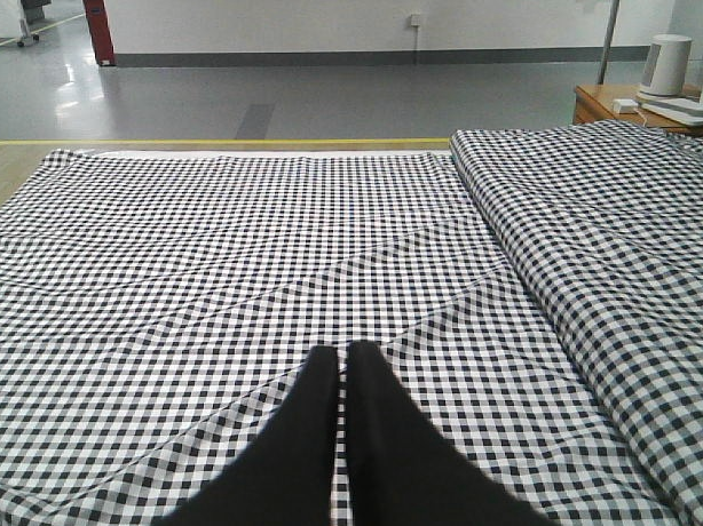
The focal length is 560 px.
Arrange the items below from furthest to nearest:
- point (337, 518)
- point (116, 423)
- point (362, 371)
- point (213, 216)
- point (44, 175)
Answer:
point (44, 175) → point (213, 216) → point (116, 423) → point (337, 518) → point (362, 371)

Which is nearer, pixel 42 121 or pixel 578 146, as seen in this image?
pixel 578 146

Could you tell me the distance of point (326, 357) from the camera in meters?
0.114

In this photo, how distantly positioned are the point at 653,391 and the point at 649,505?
0.116 m

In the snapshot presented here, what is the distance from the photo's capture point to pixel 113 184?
4.278 feet

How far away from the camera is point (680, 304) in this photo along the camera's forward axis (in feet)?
2.470

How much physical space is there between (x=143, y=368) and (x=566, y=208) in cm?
74.4

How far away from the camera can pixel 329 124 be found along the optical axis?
130.76 inches

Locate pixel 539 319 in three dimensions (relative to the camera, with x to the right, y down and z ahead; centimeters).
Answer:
(28.0, 8.4, 85.0)

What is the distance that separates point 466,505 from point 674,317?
0.775 meters

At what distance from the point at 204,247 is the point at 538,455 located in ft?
2.216

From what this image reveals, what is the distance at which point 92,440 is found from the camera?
26.08 inches

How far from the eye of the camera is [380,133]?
3181mm

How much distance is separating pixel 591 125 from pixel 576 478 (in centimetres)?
100.0

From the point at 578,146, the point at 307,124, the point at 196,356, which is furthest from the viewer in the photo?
the point at 307,124

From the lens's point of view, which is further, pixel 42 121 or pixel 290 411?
pixel 42 121

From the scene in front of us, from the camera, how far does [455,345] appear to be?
0.808m

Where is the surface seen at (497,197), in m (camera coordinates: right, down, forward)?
(0.279, -0.126, 1.082)

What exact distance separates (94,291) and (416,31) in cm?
412.7

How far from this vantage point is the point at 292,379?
29.17 inches

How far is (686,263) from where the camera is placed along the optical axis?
824mm

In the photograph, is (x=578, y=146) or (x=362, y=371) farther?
(x=578, y=146)

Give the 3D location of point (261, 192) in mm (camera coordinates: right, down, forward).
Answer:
(-202, -158, 1262)
